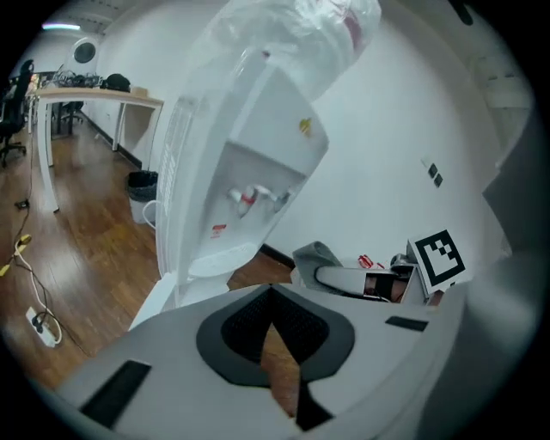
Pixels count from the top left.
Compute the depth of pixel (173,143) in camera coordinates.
16.5 centimetres
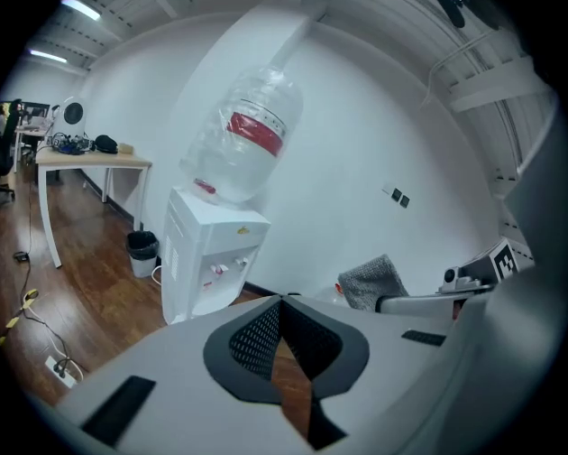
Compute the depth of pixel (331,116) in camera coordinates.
80.5 centimetres
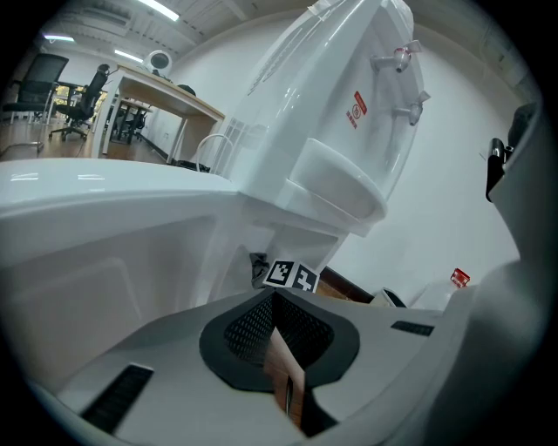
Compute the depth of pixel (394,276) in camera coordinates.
57.1 centimetres
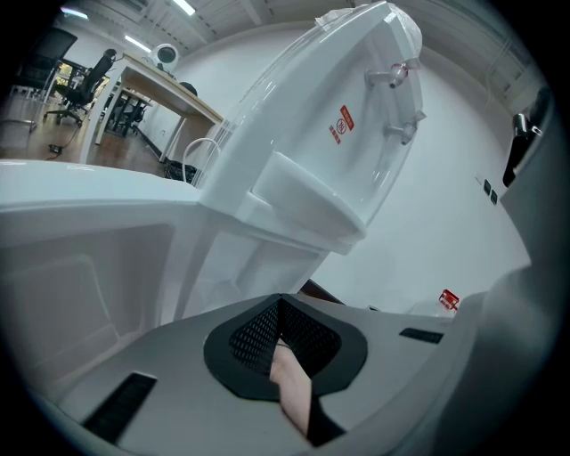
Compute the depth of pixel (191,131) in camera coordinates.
104.4 centimetres
